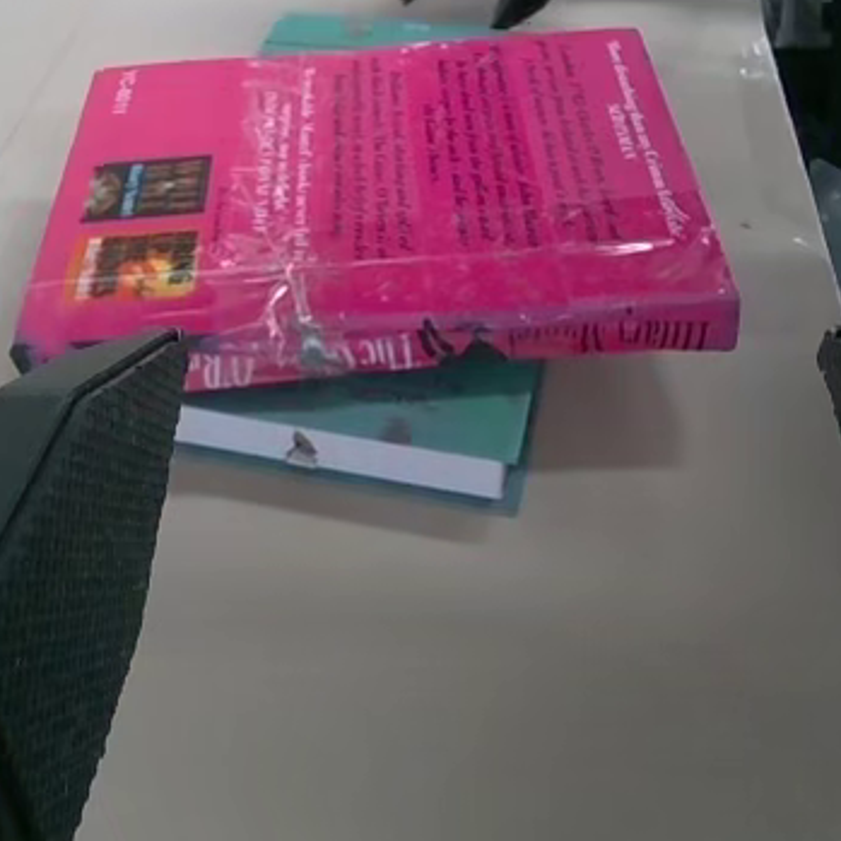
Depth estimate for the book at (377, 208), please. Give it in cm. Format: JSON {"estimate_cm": 31.2}
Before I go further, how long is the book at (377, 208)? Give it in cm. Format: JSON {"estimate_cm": 21.5}
